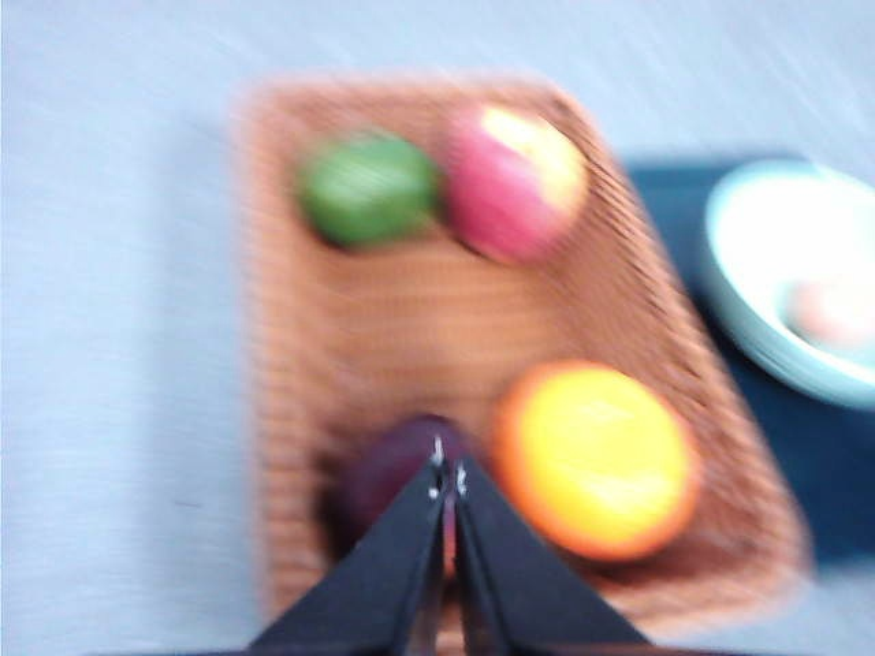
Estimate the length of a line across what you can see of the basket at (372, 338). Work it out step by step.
Actual size ≈ 20.1 cm
Edges: (254, 367), (711, 347)
Size in pixels = √((711 - 254)² + (367 - 347)²) = 457 px
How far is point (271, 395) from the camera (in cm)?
24.2
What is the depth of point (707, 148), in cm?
47.4
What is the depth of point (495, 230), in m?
0.328
